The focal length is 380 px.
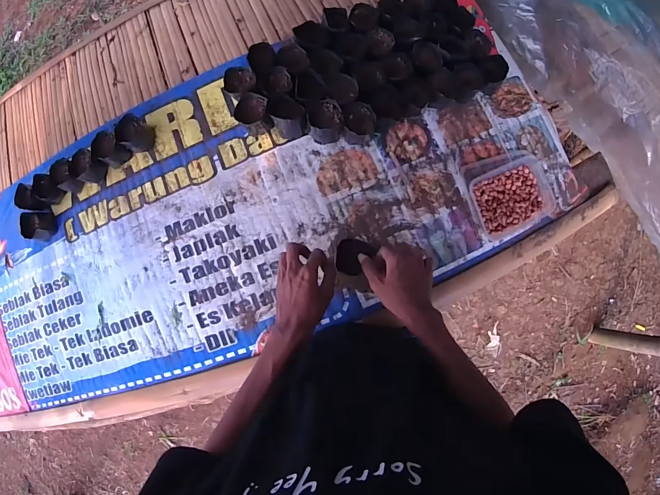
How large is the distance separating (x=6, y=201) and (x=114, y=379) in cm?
53.7

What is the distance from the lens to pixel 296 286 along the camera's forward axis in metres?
0.55

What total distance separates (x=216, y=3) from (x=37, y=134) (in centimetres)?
56.0

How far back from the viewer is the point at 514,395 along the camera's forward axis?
1455mm

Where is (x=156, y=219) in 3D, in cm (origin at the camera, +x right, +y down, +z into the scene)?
(-33.7, -5.1, 68.7)

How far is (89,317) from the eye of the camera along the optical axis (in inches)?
26.93

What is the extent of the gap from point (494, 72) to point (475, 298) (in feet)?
3.26

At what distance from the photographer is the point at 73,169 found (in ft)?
2.08

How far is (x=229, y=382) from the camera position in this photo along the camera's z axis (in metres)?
0.68

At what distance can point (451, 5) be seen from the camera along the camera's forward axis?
0.64 meters

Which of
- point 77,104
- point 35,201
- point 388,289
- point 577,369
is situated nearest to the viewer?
point 388,289

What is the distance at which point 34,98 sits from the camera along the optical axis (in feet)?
2.36

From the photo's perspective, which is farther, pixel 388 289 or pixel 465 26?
pixel 465 26

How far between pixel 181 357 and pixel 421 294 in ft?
1.51

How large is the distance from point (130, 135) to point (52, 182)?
0.712 feet

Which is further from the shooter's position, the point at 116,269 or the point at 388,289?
the point at 116,269

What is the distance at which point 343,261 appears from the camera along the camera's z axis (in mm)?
605

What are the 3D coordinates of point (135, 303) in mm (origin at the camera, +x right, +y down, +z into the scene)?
(-382, 120, 683)

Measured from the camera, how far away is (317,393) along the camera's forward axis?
39.7 centimetres

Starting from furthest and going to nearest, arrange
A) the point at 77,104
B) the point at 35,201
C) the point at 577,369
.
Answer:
the point at 577,369 → the point at 77,104 → the point at 35,201

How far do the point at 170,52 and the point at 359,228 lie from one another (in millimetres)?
562

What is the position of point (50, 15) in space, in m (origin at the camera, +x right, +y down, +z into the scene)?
(-1.999, -1.644, 1.807)
